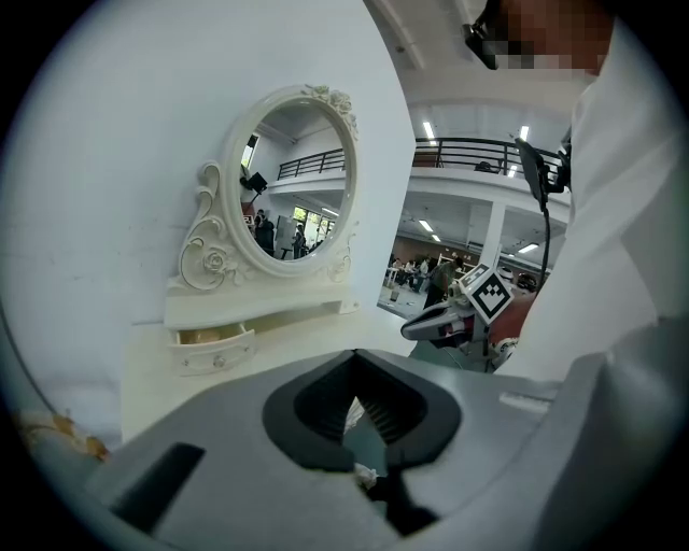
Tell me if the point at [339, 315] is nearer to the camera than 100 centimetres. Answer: yes
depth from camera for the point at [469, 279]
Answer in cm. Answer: 23.5 centimetres
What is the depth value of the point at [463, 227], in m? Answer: 4.132 metres
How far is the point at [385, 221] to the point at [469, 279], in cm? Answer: 89.1 centimetres
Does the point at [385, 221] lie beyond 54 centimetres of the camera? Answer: yes
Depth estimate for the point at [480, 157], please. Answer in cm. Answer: 220.1 centimetres
